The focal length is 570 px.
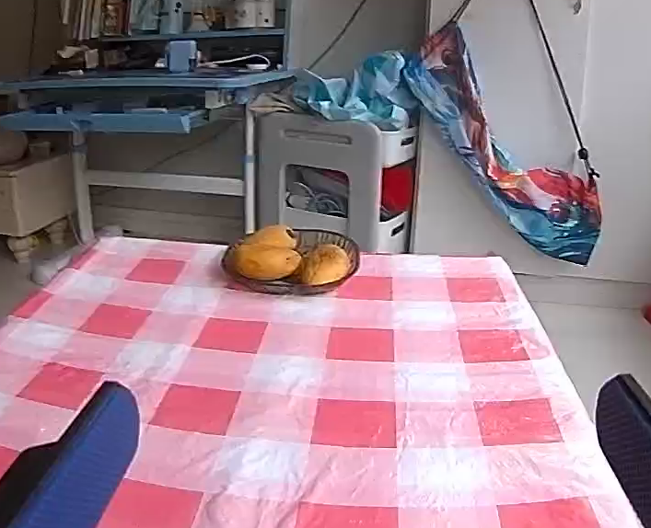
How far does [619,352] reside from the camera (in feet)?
4.145

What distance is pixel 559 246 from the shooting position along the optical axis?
136.6cm

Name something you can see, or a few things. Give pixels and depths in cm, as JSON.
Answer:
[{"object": "red-and-white checked cloth", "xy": [348, 466], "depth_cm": 34.2}]

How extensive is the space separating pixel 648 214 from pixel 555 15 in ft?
1.940

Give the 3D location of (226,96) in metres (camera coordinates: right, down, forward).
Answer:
(-0.240, -0.398, 1.299)

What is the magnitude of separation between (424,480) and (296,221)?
124.1 centimetres

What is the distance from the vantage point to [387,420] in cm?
38.5

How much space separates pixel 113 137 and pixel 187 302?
144.6 cm

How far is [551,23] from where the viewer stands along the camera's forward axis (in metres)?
1.223

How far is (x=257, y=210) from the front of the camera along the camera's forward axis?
5.235 ft

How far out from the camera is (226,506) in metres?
0.306

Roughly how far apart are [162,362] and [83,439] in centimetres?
37.0

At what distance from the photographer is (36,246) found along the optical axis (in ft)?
5.795

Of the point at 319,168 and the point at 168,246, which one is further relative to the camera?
the point at 319,168

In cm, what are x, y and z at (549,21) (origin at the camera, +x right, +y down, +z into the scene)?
(54.7, -59.6, 122.3)

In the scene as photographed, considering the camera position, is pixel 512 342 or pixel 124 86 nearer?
pixel 512 342

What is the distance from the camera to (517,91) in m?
1.298

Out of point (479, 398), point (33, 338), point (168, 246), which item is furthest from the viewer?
point (168, 246)
